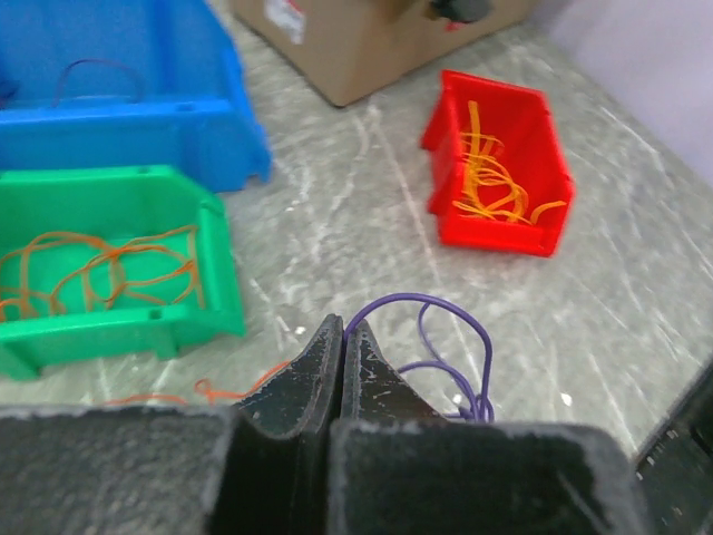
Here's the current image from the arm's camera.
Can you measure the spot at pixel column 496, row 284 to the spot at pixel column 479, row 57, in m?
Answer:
Around 0.359 meters, point to point.
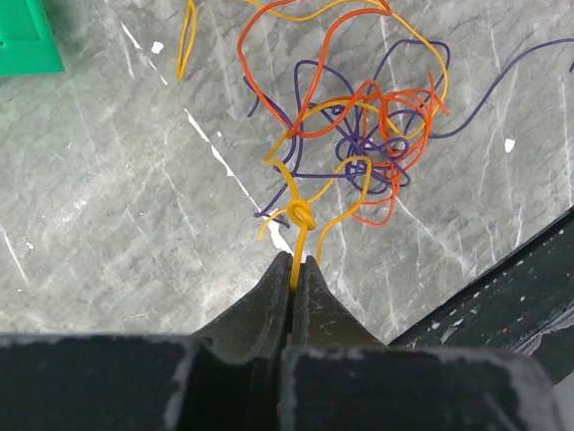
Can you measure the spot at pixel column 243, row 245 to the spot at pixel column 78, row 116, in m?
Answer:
Around 0.125 meters, point to point.
